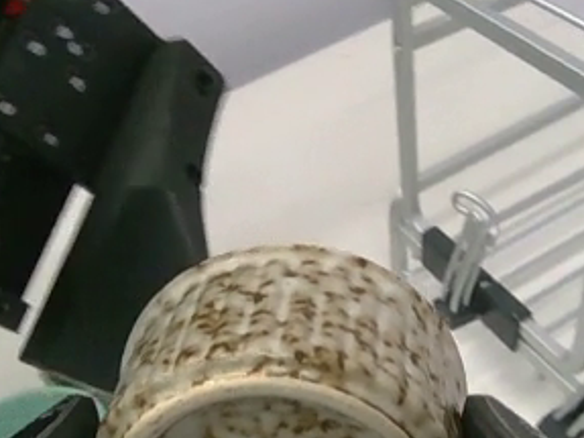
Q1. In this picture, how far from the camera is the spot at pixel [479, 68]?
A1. That's 29.5 inches.

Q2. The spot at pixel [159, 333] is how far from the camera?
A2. Close to 5.3 inches.

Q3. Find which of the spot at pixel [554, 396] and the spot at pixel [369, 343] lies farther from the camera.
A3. I think the spot at pixel [554, 396].

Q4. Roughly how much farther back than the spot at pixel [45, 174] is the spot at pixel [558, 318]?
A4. My estimate is 11.7 inches.

